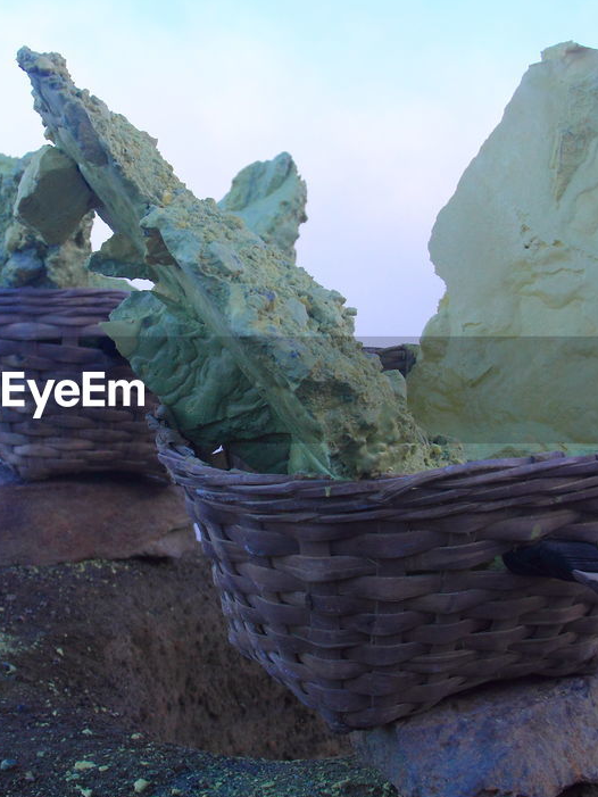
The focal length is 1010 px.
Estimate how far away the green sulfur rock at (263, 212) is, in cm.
229.9
